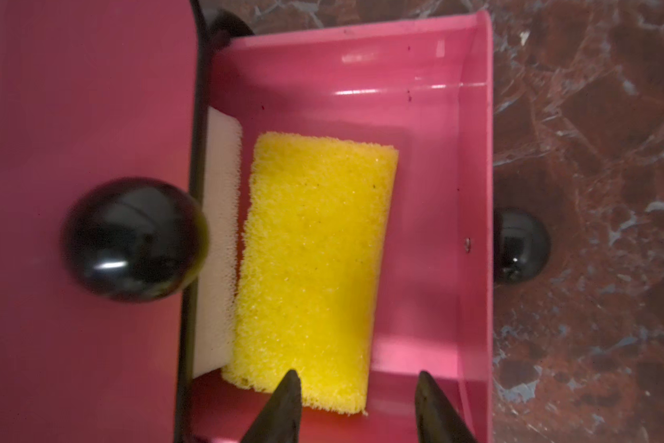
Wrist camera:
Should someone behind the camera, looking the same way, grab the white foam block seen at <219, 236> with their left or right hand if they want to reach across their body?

right

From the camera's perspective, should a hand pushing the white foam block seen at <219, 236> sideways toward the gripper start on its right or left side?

left

